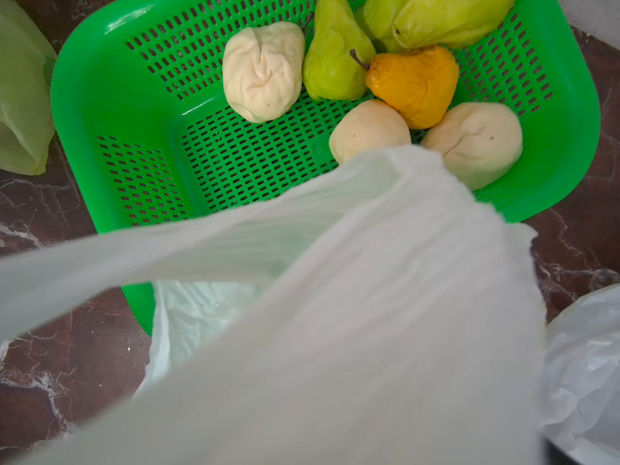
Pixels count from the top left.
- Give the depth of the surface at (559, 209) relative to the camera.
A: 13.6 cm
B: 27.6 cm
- B: 27.6 cm
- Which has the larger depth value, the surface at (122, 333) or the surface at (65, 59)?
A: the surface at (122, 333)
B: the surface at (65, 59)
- A: the surface at (122, 333)
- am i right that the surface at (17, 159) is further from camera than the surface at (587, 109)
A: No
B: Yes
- B: Yes
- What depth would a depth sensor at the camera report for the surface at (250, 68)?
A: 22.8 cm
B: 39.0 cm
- A: 22.8 cm
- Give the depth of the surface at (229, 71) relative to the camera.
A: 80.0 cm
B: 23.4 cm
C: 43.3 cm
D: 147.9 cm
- B: 23.4 cm
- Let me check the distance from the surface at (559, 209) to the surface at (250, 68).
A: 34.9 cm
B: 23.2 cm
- A: 34.9 cm
